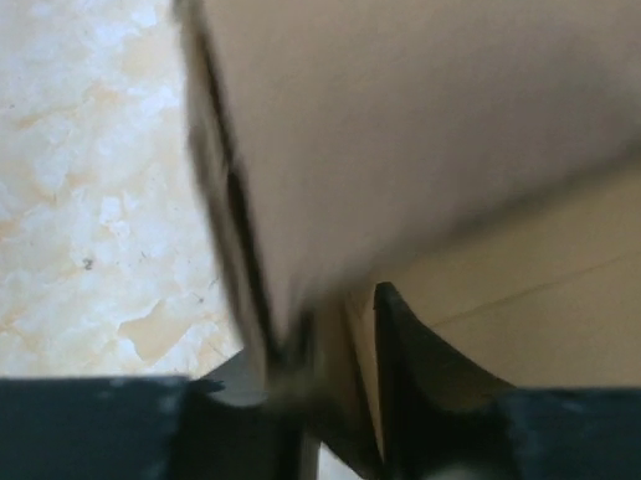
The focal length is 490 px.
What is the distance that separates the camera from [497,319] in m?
0.22

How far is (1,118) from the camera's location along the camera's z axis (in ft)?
1.08

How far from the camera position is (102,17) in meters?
0.33

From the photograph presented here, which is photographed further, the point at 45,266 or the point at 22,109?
the point at 22,109

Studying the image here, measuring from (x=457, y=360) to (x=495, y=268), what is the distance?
14.9cm

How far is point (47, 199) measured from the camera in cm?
30.6

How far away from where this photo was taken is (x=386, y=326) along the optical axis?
0.11m

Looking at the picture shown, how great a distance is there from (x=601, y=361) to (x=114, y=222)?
267mm

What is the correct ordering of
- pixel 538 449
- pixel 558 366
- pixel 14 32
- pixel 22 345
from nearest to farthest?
pixel 538 449 → pixel 558 366 → pixel 22 345 → pixel 14 32

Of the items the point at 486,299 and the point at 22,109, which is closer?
the point at 486,299

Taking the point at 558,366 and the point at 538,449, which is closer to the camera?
the point at 538,449

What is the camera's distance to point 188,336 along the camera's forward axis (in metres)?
0.27

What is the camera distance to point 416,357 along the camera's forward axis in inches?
3.50

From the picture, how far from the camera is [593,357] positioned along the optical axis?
20.9 cm

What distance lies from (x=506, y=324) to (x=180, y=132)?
212mm

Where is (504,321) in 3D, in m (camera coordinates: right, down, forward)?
(0.085, 0.038, 0.219)

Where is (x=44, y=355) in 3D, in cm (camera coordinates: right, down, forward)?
(-15.5, 6.5, 28.2)

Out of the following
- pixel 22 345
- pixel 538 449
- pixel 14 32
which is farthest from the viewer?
pixel 14 32

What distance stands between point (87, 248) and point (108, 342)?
0.189ft

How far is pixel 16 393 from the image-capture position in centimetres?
3.6

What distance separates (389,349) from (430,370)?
0.02 metres

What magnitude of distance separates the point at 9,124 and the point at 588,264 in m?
0.35

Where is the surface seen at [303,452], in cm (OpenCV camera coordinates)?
(-0.3, 3.5, 7.9)
